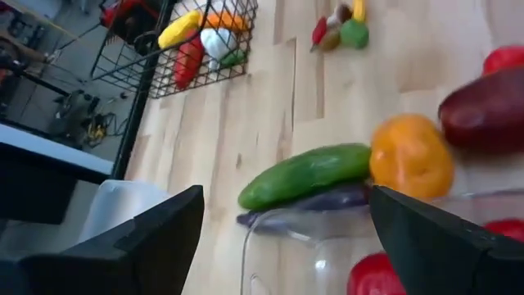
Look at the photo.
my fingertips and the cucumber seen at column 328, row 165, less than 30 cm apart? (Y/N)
Y.
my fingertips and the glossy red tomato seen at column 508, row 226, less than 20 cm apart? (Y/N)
Y.
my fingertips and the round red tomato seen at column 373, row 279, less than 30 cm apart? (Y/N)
Y.
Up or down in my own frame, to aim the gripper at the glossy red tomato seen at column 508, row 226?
Down.
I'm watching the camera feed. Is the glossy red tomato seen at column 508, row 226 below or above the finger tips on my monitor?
Below.
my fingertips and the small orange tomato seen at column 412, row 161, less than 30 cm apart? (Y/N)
Y.
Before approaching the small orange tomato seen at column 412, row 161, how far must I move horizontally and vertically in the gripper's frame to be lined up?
10.8 cm to the right; 2.5 cm down.
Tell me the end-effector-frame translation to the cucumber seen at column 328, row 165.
5.6 cm to the right; 5.3 cm down; 15.6 cm forward.
